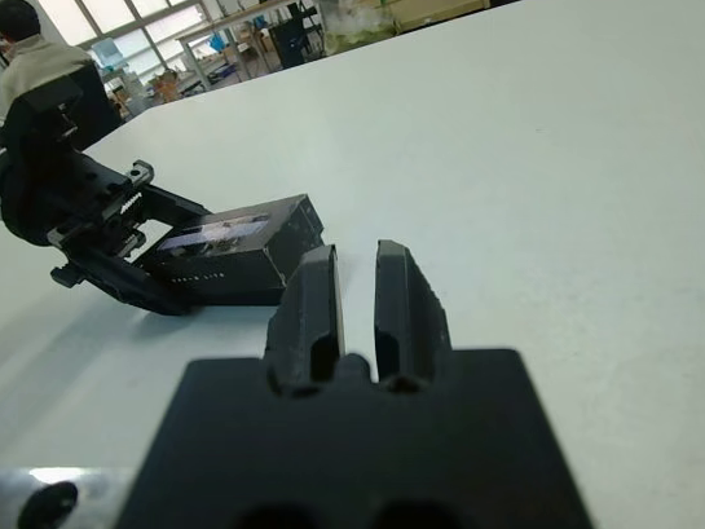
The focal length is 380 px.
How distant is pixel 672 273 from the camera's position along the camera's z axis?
0.486ft

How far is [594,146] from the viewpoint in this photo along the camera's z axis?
233mm

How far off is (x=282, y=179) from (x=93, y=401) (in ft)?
0.75

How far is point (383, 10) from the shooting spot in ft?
7.49

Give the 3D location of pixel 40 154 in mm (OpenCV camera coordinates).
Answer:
(-192, -68, 240)

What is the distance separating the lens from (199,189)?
41.0 centimetres

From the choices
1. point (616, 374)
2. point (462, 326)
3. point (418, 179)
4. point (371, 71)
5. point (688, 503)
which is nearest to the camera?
point (688, 503)

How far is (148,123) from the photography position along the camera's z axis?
0.80 m

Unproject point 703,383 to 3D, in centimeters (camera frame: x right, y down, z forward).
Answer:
(11.0, 3.7, 11.5)

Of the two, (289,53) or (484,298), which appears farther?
(289,53)

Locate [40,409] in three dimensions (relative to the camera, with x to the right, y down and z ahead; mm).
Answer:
(-176, 82, 218)

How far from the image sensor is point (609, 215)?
0.604 feet

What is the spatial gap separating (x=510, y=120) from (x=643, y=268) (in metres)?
0.18

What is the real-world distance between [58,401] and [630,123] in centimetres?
38.3

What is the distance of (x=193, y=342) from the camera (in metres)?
0.22

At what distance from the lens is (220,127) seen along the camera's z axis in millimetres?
586

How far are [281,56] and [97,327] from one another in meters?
3.97

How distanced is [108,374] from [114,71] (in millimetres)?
4379

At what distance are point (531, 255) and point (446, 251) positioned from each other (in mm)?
42

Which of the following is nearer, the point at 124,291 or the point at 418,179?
the point at 124,291

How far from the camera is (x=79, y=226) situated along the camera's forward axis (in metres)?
0.24

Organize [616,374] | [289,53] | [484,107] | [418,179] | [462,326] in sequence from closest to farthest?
[616,374] → [462,326] → [418,179] → [484,107] → [289,53]

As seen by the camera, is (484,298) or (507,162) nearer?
(484,298)
